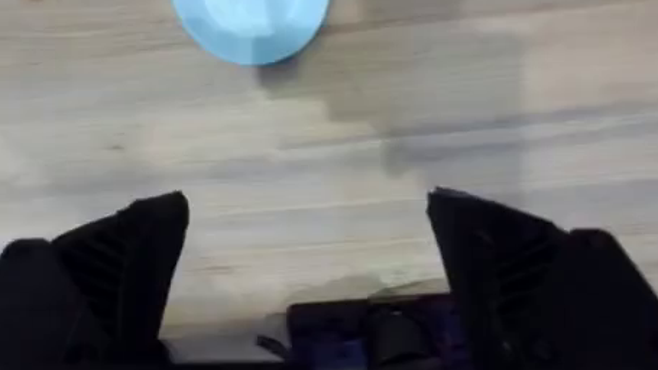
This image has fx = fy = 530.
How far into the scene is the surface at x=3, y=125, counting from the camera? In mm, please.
Estimated at 418 millimeters.
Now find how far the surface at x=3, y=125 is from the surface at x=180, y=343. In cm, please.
That's roughly 25.4 centimeters.
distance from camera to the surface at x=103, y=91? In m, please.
Close to 0.408 meters.
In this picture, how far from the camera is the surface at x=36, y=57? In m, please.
0.396 meters from the camera.
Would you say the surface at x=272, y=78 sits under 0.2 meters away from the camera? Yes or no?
No.
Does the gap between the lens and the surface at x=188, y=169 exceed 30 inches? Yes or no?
No.
